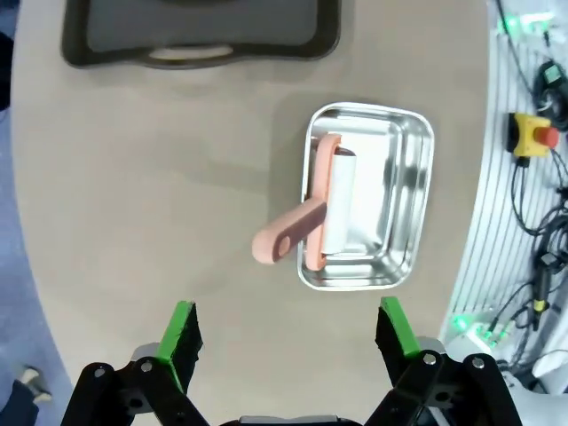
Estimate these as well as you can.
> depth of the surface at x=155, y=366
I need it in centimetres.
9.3 centimetres.
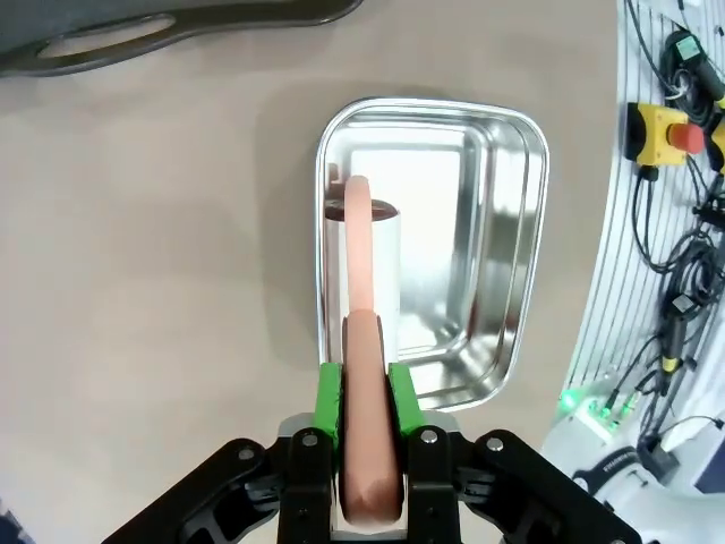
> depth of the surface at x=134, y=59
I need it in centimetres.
18.1 centimetres.
